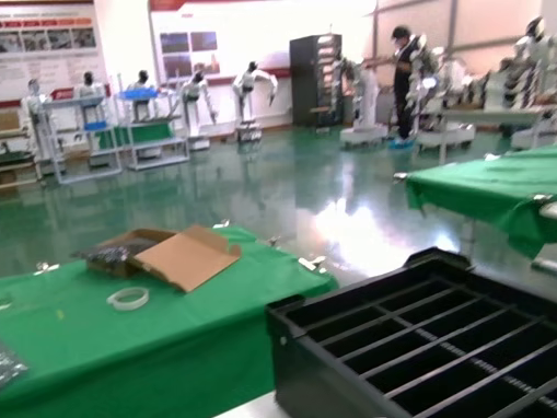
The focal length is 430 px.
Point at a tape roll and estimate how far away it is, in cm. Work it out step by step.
Location: (115, 300)
Opposite edges: (107, 298), (148, 298)
Size in the image = 148 - 107 = 41 px
Physical size ≈ 10.2 cm
Distance = focal length × physical size / size in the image = 430 × 10.2 / 41 = 107.0 cm
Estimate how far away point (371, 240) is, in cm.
301.0
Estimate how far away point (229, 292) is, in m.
1.015
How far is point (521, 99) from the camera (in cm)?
413.9
